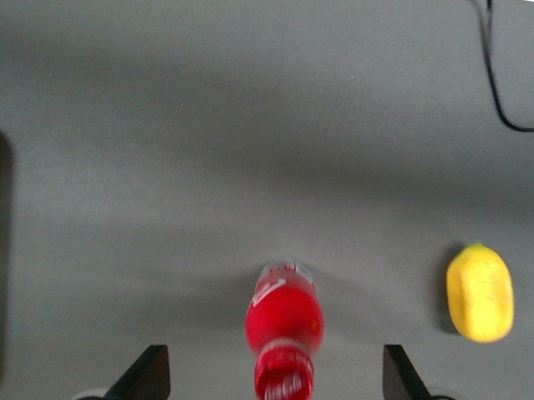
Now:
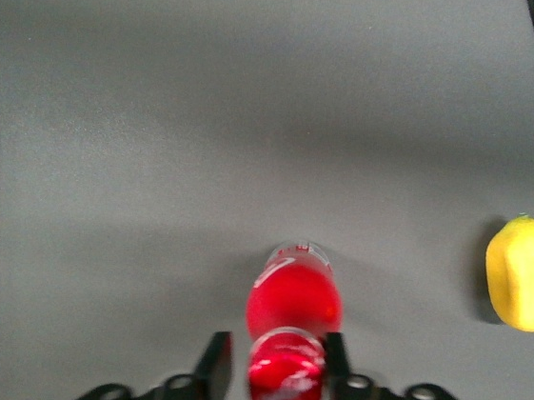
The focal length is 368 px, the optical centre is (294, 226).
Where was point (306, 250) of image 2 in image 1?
[293, 270]
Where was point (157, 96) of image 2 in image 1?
[164, 129]
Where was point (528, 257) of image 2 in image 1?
[479, 279]
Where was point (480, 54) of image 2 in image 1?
[445, 103]
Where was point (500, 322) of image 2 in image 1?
[457, 333]
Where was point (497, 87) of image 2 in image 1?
[459, 131]
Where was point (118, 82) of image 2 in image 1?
[129, 115]
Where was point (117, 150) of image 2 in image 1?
[126, 175]
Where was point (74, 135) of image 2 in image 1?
[88, 161]
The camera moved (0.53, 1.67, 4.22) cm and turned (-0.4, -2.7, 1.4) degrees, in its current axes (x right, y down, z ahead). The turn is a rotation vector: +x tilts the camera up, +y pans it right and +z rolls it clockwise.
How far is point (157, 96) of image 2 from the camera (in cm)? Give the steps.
Match in image 1: (164, 129)
Lens distortion: small
With the camera's turn undone = (164, 129) rotated by (0.4, 2.7, -1.4) degrees = (181, 131)
Disparity in y = 131 − 96 = 35 px
Pixels from centre = 131 − 226 = -95 px
Depth = (focal length × move down − pixels from centre × move ahead) ÷ disparity = (368 × 1.67 − (-95) × 4.22) ÷ 35 = (614.56 − (-400.9)) ÷ 35 = 1015.46 ÷ 35 = 29.0 cm
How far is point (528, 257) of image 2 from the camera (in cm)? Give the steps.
Match in image 1: (479, 279)
Lens distortion: small
With the camera's turn undone = (479, 279) rotated by (0.4, 2.7, -1.4) degrees = (502, 273)
Disparity in x = 502 − 528 = -26 px
Pixels from centre = 502 − 294 = 208 px
Depth = (focal length × move right − pixels from centre × move ahead) ÷ disparity = (368 × 0.53 − 208 × 4.22) ÷ (-26) = (195.04 − 877.76) ÷ (-26) = -682.72 ÷ (-26) = 26.3 cm
